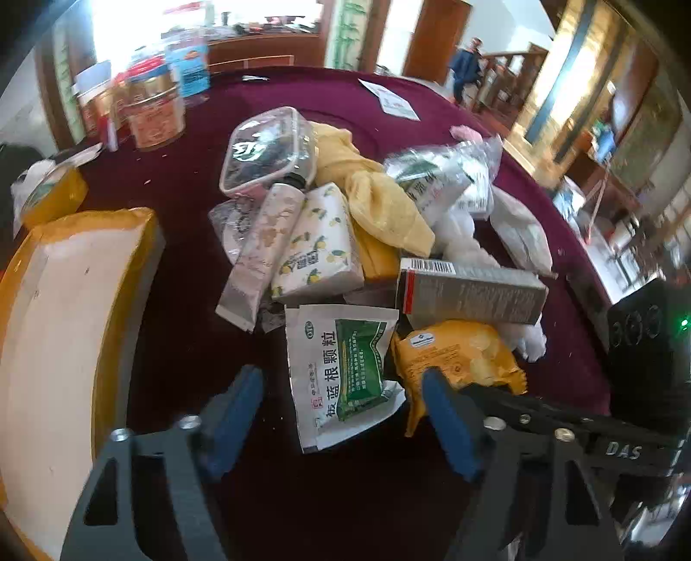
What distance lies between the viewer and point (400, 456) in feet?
0.43

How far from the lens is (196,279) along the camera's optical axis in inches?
6.74

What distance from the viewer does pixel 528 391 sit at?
0.16m

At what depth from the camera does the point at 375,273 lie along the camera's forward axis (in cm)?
16.2

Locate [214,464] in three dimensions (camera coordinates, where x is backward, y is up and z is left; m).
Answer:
(-0.063, -0.052, 0.039)

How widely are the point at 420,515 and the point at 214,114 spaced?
52.8 centimetres

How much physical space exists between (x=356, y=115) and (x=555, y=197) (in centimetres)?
225.1

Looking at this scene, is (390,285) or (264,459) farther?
(390,285)

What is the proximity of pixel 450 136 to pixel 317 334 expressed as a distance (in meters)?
0.43

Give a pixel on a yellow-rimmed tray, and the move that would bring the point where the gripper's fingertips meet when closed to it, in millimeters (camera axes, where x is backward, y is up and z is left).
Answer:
(125, 311), offset (9, 26, 131)

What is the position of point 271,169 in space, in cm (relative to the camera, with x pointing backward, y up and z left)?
(-17.1, 9.1, 5.0)

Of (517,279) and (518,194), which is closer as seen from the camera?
(517,279)

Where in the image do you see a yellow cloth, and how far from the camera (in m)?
(380, 203), 0.171 m

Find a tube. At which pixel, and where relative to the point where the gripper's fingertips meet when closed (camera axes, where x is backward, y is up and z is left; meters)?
(259, 255), offset (-0.022, 0.060, 0.049)

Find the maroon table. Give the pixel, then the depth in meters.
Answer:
[186,345], 0.147 meters

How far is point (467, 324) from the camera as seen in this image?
145mm

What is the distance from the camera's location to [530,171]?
4.825ft

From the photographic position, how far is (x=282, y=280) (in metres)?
0.15

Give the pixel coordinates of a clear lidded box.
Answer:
(268,151)

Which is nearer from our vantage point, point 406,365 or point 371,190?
point 406,365

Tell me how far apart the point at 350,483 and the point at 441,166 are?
0.21 meters

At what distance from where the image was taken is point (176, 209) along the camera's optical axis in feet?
0.66

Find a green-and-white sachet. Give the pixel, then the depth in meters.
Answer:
(346,376), 0.136 meters
